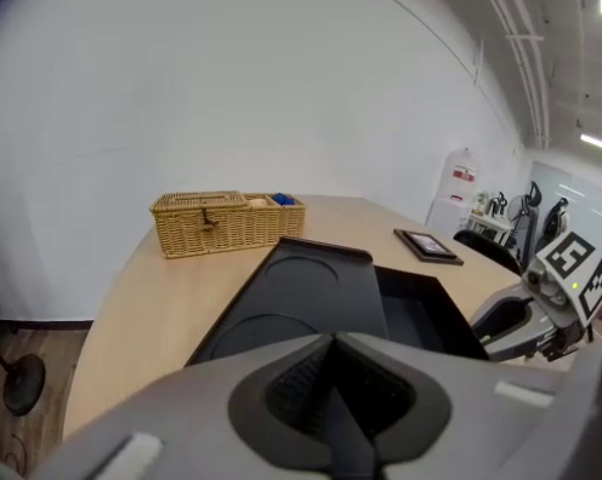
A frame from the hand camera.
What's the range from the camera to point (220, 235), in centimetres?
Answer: That's 34.5 cm.
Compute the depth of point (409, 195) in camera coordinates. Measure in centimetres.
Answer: 118.6 cm or so.
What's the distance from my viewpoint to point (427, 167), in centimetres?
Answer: Approximately 113.0 cm.
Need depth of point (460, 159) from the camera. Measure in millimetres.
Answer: Somewhere near 1064 mm.
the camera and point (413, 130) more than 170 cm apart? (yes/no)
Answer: no
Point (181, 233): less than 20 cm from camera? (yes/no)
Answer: no
